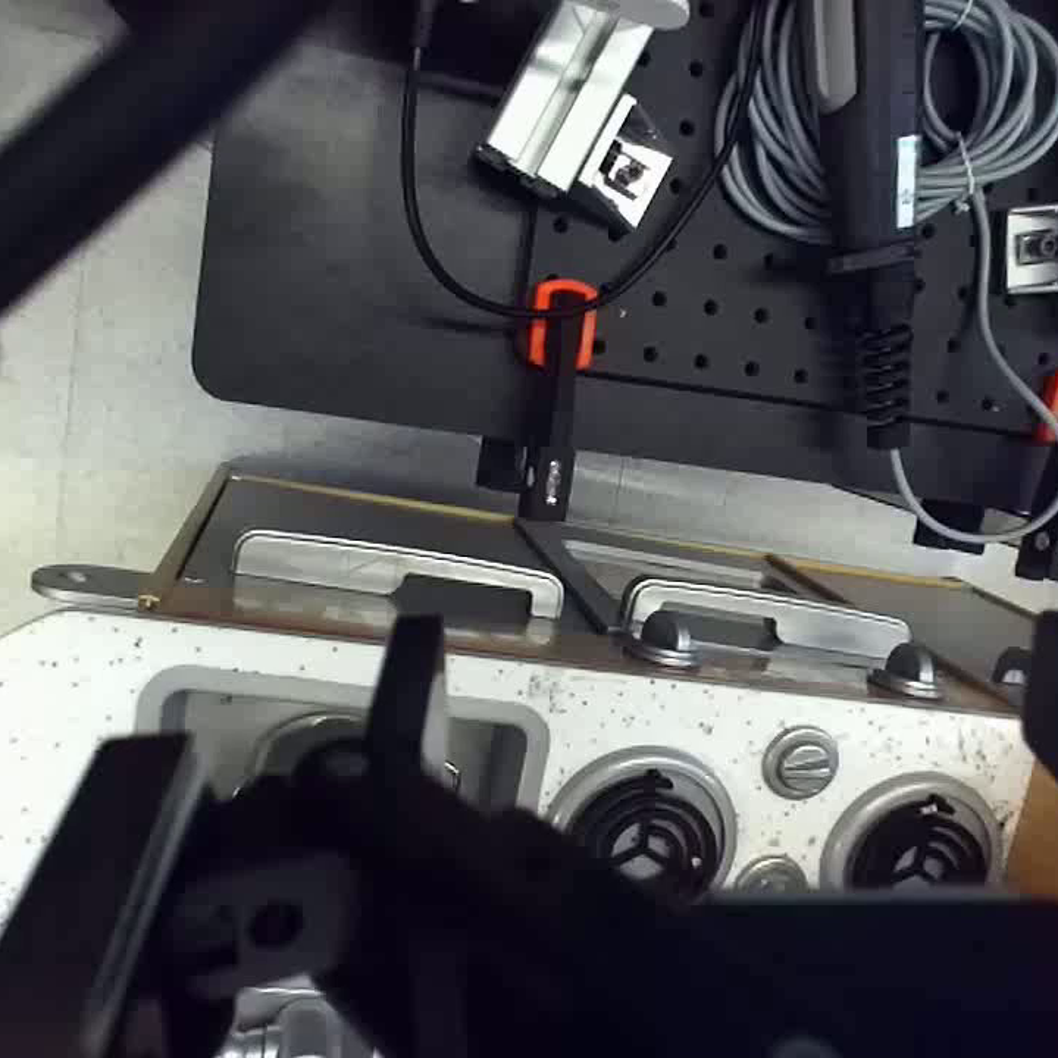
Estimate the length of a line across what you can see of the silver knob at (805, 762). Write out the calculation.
Physical span: about 5.3 cm
Endpoints: (763, 762), (838, 762)
Span in the image = 838 - 763 = 75 px
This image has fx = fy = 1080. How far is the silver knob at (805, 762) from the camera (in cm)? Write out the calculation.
Depth = focal length * physical span / span in the image = 1080 * 5.3 / 75 = 76.3 cm
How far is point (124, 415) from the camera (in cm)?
114.0
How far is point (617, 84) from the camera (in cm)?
50.8
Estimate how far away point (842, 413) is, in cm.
60.3
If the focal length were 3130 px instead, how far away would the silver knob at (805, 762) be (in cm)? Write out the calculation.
Depth = focal length * physical span / span in the image = 3130 * 5.3 / 75 = 221.2 cm
